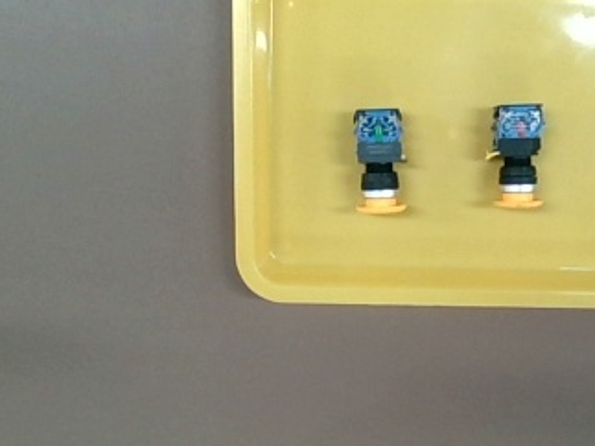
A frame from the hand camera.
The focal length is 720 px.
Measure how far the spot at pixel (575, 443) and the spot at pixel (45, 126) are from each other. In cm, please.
About 50.7 cm

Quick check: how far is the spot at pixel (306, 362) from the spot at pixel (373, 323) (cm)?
About 6.4 cm

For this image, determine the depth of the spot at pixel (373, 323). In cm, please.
About 58.1 cm

